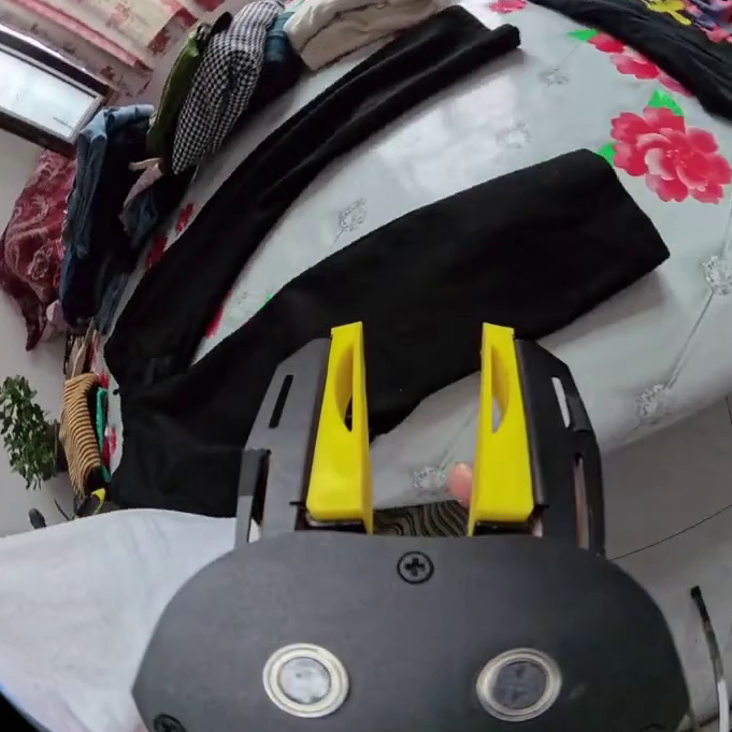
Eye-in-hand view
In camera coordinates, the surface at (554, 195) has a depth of 0.162 m.
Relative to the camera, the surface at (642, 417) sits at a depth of 0.161 m.
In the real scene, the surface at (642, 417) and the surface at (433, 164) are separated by 0.303 m, point to point.
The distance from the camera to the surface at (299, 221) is 0.352 m.
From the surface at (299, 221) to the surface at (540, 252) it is 0.290 m.
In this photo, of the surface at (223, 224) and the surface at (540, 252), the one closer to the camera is the surface at (540, 252).
